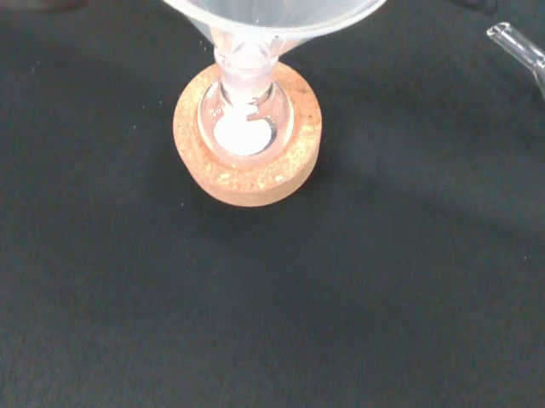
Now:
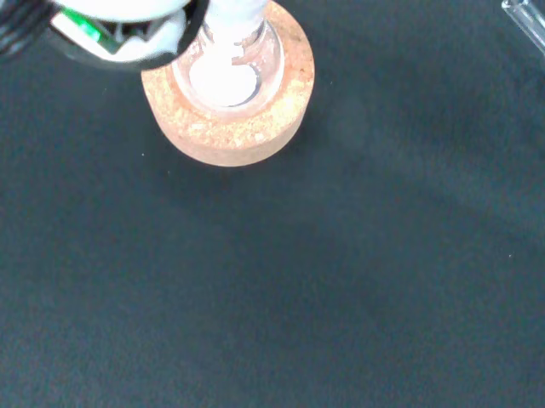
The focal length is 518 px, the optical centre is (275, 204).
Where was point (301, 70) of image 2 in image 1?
[310, 116]
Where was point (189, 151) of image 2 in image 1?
[220, 197]
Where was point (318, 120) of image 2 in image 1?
[332, 156]
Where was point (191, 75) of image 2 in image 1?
[215, 133]
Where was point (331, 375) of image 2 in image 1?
[369, 384]
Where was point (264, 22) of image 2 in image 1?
[273, 82]
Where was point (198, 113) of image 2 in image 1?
[225, 164]
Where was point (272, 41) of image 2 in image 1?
[281, 96]
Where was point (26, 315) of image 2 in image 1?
[98, 354]
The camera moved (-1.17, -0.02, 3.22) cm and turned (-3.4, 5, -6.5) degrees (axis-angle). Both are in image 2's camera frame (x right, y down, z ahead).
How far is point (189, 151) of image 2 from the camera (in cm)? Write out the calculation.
Match in image 1: (220, 197)
Lens distortion: small
Corrected for the turn = (220, 197) rotated by (3.4, -5, 6.5) degrees = (177, 157)
Parallax in x = 177 - 189 = -12 px
Pixels from centre = 177 - 275 = -98 px
Depth = (focal length * move right - pixels from centre * move ahead) / parallax = (518 * (-1.17) - (-98) * 3.22) / (-12) = (-606.06 - (-315.56)) / (-12) = -290.5 / (-12) = 24.2 cm
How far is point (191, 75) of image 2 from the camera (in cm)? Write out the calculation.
Match in image 1: (215, 133)
Lens distortion: small
Corrected for the turn = (215, 133) rotated by (3.4, -5, 6.5) degrees = (178, 91)
Parallax in y = 91 - 75 = 16 px
Pixels from centre = 91 - 204 = -113 px
Depth = (focal length * move down - pixels from centre * move ahead) / parallax = (518 * (-0.02) - (-113) * 3.22) / 16 = (-10.36 - (-363.86)) / 16 = 353.5 / 16 = 22.1 cm
